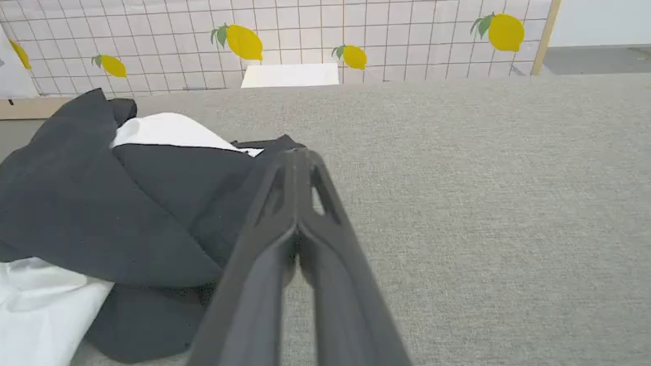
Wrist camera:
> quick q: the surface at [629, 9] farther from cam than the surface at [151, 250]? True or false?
true
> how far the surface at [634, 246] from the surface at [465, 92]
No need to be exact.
The 3D distance between the surface at [634, 246] and the surface at [465, 92] comes to 21 centimetres.
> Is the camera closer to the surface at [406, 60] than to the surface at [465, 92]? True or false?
false
